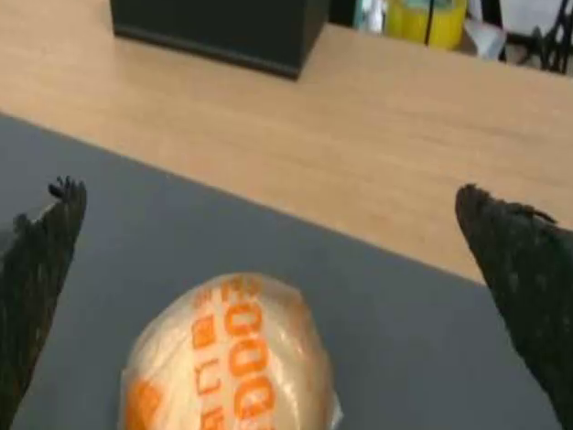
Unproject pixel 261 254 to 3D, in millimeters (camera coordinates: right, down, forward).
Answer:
(-16, 18, 265)

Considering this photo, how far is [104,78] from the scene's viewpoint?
0.375m

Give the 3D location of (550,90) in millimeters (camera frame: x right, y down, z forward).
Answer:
(237, -86, 429)

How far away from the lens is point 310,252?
0.269m

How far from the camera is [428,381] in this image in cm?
22.7

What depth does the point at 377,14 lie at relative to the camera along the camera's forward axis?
77.9 centimetres

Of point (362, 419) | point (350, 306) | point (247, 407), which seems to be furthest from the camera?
point (350, 306)

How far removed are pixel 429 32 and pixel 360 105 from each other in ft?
1.430

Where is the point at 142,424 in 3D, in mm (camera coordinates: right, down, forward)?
(-50, 54, 149)

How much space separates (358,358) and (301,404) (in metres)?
0.076

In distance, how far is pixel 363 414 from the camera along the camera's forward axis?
0.212 meters

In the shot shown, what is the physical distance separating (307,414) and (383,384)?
0.243ft

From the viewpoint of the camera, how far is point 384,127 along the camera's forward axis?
36.5 cm

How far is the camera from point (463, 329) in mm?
249

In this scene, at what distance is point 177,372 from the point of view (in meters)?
0.150

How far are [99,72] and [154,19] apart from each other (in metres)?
0.071

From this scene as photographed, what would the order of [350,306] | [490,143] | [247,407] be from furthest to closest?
[490,143] → [350,306] → [247,407]

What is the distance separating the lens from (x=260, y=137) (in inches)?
13.40

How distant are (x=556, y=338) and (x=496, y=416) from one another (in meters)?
0.143

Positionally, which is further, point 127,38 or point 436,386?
point 127,38

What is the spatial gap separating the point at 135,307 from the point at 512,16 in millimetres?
2674

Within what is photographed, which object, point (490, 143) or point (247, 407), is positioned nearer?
point (247, 407)

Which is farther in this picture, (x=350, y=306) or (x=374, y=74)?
(x=374, y=74)
